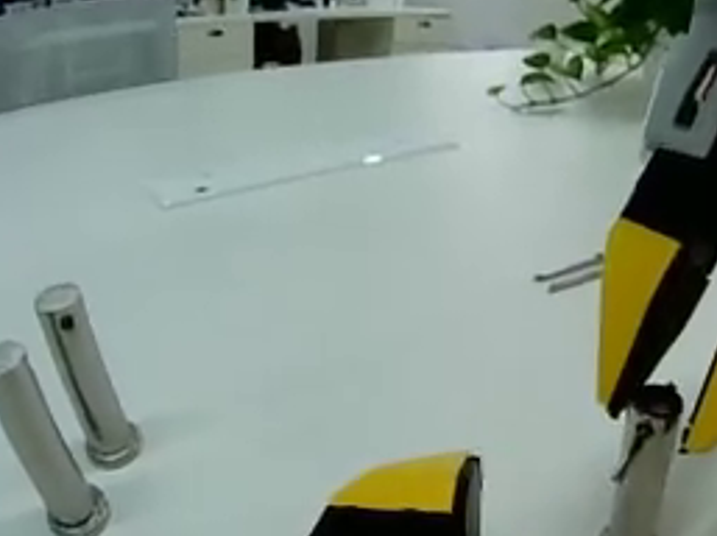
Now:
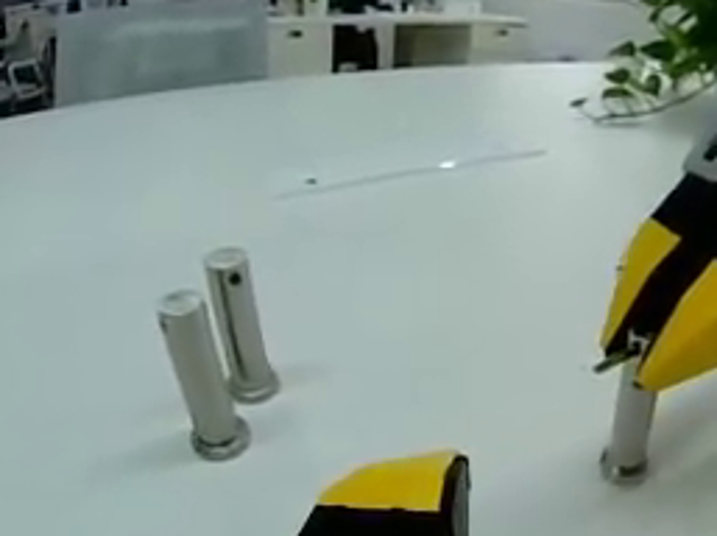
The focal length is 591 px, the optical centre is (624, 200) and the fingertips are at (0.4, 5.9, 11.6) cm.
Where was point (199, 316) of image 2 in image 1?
[22, 374]
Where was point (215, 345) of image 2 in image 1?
[51, 406]
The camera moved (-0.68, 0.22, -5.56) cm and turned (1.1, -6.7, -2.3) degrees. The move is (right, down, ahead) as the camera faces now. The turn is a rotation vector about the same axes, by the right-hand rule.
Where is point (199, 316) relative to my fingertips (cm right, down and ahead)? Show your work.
Match in image 1: (22, 374)
Lens distortion: too large to triangulate
Depth: about 16.4 cm
Right of the camera: about -14.8 cm
Down from the camera: about 4.0 cm
From the fingertips = (right, down, depth) - fingertips = (-14.8, 4.0, 16.4) - (0.4, 5.9, 11.6) = (-15.2, -1.9, 4.8) cm
Is that point where the fingertips would close? no
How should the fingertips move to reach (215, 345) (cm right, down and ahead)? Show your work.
Match in image 1: (51, 406)
Lens distortion: too large to triangulate
Depth: about 17.6 cm
Right of the camera: about -15.2 cm
Down from the camera: about 5.4 cm
From the fingertips = (right, down, depth) - fingertips = (-15.2, 5.4, 17.6) - (0.4, 5.9, 11.6) = (-15.6, -0.5, 6.0) cm
Is that point where the fingertips would close? no
